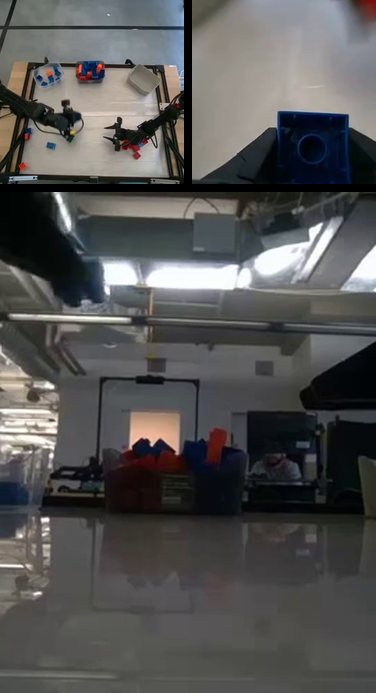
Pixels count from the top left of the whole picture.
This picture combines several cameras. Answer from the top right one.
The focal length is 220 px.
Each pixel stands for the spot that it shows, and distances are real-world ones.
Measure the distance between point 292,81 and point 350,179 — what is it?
9.90 inches

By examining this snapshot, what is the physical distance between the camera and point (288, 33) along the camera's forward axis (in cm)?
39.0

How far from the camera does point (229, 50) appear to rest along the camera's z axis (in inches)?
16.27

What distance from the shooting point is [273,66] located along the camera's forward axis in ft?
1.18

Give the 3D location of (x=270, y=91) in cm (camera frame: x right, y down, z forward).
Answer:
(-2.0, 0.0, 33.4)

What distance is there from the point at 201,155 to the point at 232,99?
9.6 centimetres

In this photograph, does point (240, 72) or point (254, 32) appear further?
point (254, 32)

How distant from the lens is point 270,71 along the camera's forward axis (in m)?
0.35

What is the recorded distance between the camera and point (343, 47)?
339 mm

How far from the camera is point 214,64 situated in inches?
15.94

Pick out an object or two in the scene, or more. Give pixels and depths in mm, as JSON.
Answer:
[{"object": "blue block", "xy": [313, 150], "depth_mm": 96}]

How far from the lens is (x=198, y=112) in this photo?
355 mm

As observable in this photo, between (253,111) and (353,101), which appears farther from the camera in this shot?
(253,111)

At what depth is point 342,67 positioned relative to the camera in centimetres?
32.0

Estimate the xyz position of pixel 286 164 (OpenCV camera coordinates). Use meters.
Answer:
(0.001, 0.031, 0.092)

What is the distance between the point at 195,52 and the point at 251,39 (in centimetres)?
12.4

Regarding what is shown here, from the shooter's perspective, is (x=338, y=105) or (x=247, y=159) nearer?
(x=247, y=159)

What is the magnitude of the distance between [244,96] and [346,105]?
156 mm
